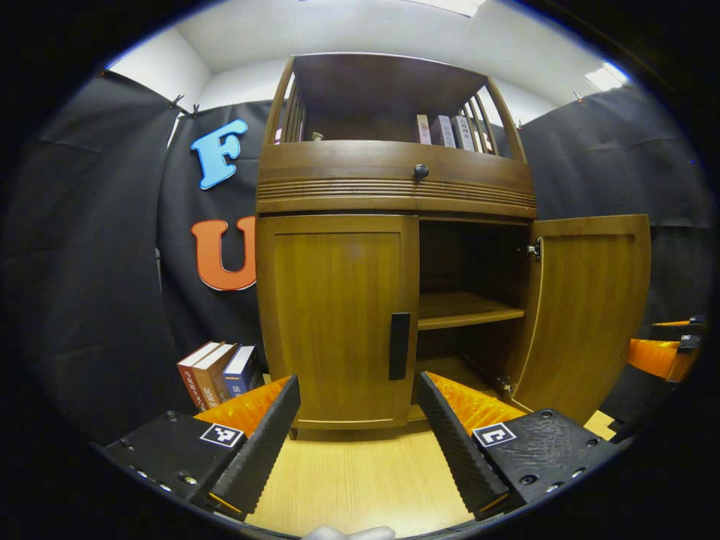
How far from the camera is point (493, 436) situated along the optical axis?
0.198 feet

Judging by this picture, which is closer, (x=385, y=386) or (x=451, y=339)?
(x=385, y=386)

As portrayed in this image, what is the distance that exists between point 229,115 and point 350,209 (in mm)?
969

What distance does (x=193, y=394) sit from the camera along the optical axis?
36.3 cm

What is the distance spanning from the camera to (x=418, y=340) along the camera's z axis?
77.2 centimetres

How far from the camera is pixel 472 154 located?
0.38m

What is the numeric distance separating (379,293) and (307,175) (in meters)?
0.26

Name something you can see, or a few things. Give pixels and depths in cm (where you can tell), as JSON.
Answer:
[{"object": "pale wood floor", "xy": [361, 487]}, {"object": "inner shelf", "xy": [466, 310], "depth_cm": 47.6}, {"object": "shoe cabinet", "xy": [398, 188], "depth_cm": 37.5}]

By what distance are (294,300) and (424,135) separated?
608 mm

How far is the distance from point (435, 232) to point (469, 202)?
1.169ft

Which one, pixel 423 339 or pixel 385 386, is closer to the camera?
pixel 385 386

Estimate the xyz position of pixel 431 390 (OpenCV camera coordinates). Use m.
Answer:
(0.042, 0.082, 0.122)

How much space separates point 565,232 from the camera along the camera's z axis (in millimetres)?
311

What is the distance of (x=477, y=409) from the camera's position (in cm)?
9.0

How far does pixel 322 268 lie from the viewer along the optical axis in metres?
0.38

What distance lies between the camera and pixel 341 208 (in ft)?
1.22

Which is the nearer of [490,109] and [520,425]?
[520,425]

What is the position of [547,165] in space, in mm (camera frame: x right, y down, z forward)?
(955, -616, 829)
